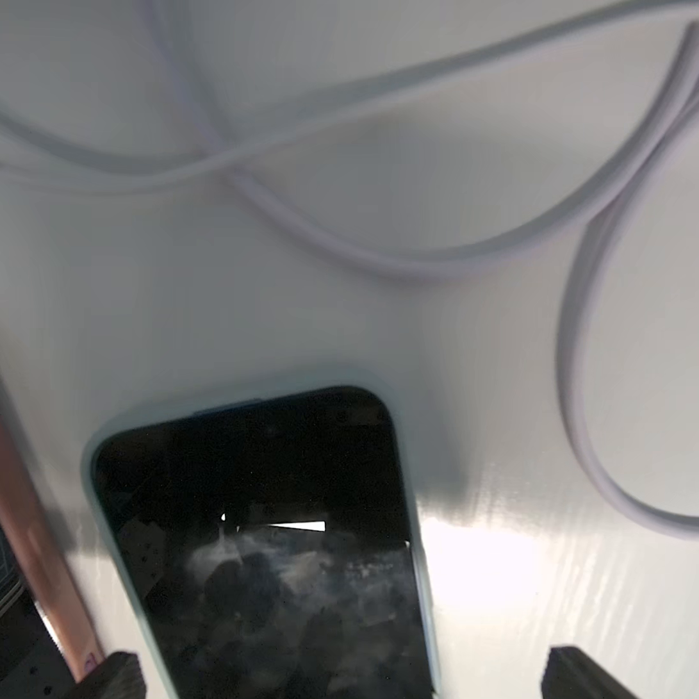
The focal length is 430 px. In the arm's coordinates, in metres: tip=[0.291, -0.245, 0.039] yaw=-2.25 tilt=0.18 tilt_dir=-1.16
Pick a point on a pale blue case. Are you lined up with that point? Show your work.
Pale blue case: at (262, 565)
Where the gripper would land: (343, 591)
Offset right in the image ≈ -0.020 m
Offset up in the image ≈ 0.009 m
Image right, in the arm's axes = (cos(yaw), sin(yaw)) = (cos(-2.25), sin(-2.25)) = (-0.628, -0.778)
Image up, in the arm's axes = (-sin(yaw), cos(yaw)) = (0.778, -0.628)
Move = offset right × image right + offset up × image up = -0.020 × (-0.628, -0.778) + 0.009 × (0.778, -0.628) = (0.020, 0.010) m
Goal = tip + move = (0.291, -0.245) + (0.020, 0.010) = (0.311, -0.235) m
Length of the move = √(0.020² + 0.010²) = 0.022 m
Lined up (within 0.02 m)? 0.022 ≥ 0.02, so no
